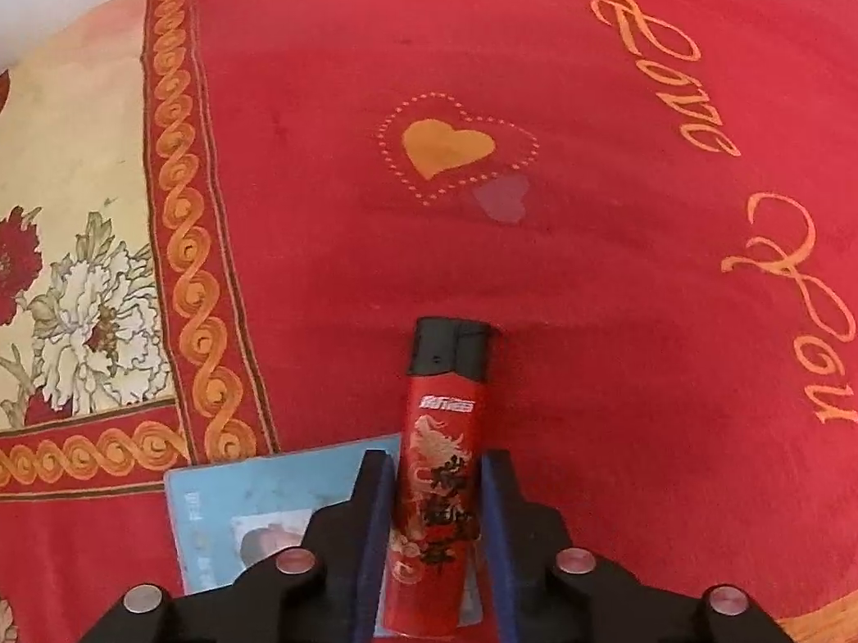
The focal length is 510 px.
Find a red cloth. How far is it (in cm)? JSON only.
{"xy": [650, 405], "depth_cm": 12.8}
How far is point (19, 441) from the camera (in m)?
0.144
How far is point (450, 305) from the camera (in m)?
0.139
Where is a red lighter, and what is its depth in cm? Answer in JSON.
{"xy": [436, 527], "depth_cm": 10.7}
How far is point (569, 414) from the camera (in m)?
0.130
